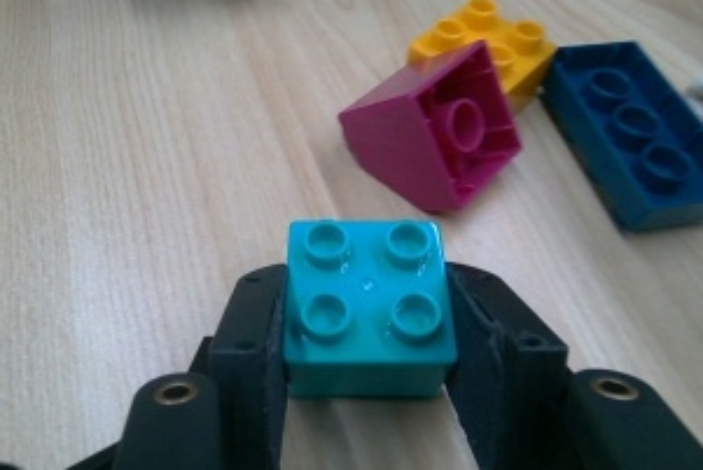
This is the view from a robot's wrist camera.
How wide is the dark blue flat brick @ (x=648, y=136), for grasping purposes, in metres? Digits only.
0.035

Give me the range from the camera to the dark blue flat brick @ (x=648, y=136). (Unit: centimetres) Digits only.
13.9

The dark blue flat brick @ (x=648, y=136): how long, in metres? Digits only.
0.065

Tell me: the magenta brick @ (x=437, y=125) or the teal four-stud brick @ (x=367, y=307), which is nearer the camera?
teal four-stud brick

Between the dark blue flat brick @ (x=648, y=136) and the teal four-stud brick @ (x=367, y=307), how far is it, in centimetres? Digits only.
10.8

